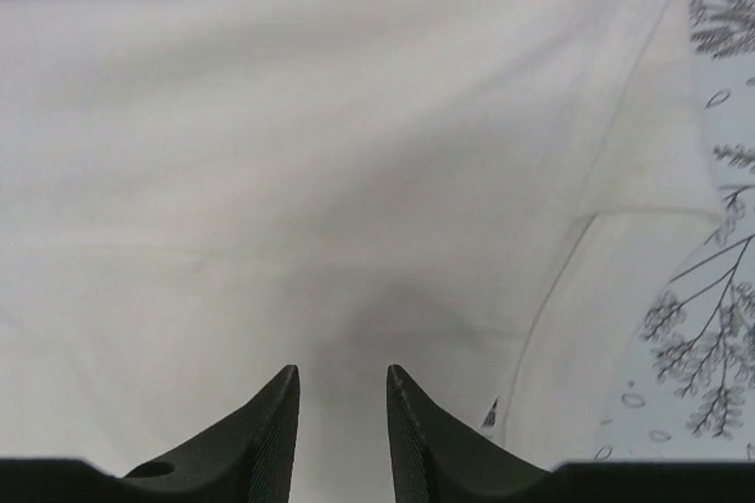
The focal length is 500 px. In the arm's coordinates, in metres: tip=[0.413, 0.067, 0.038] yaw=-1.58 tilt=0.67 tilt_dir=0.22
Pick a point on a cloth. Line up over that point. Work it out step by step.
Cloth: pixel (196, 197)
Spot straight below the gripper: (353, 356)
Error right in the image ~ -0.052 m
Error up in the image ~ 0.053 m
Image right, in the arm's axes = (cos(yaw), sin(yaw)) = (cos(-1.58), sin(-1.58)) = (-0.009, -1.000)
Image up, in the arm's axes = (-sin(yaw), cos(yaw)) = (1.000, -0.009)
Move = error right * image right + error up * image up = -0.052 * (-0.009, -1.000) + 0.053 * (1.000, -0.009) = (0.053, 0.052) m
Target = tip + move = (0.413, 0.067) + (0.053, 0.052) = (0.466, 0.119) m
Length of the move = sqrt(0.053**2 + 0.052**2) = 0.074 m
Lined up to begin with (within 0.02 m)? 0.074 >= 0.02, so no
